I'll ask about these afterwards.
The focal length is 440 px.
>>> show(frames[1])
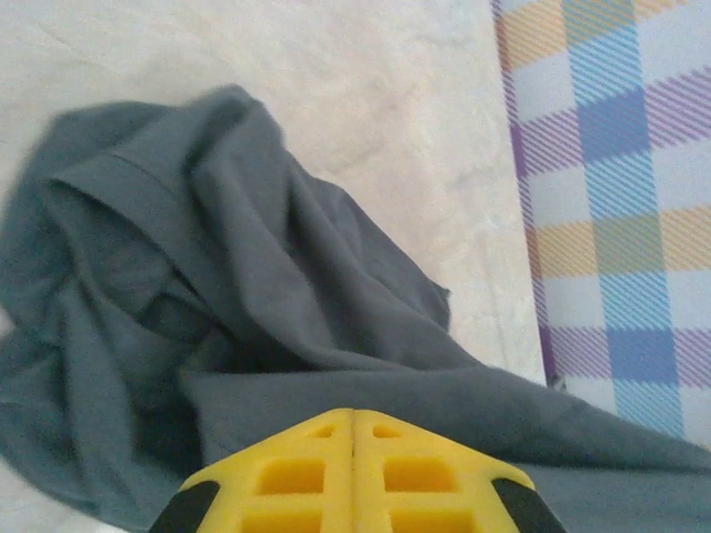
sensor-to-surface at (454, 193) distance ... 0.53 m
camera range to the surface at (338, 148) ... 0.39 m
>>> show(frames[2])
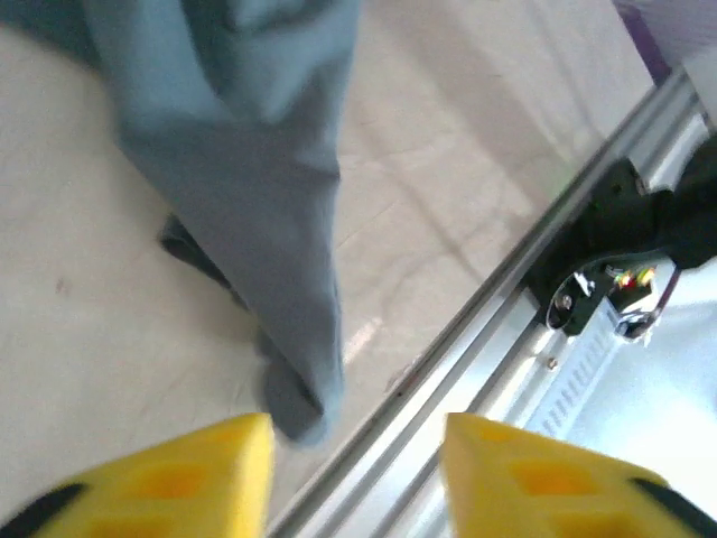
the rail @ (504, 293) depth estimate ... 0.33 m
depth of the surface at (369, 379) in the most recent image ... 0.27 m
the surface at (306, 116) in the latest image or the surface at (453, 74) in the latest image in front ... The surface at (306, 116) in the latest image
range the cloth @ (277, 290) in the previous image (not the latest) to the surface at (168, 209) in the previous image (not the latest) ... 0.07 m
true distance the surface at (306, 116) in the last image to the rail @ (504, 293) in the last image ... 0.19 m
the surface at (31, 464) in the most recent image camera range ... 0.19 m
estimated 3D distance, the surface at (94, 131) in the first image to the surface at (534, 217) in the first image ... 0.67 m
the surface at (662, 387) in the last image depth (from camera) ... 0.42 m
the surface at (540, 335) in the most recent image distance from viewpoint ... 0.34 m
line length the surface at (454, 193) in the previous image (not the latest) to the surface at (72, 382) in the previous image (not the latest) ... 0.44 m
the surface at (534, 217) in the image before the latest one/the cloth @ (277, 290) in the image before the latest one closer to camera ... The cloth @ (277, 290) in the image before the latest one
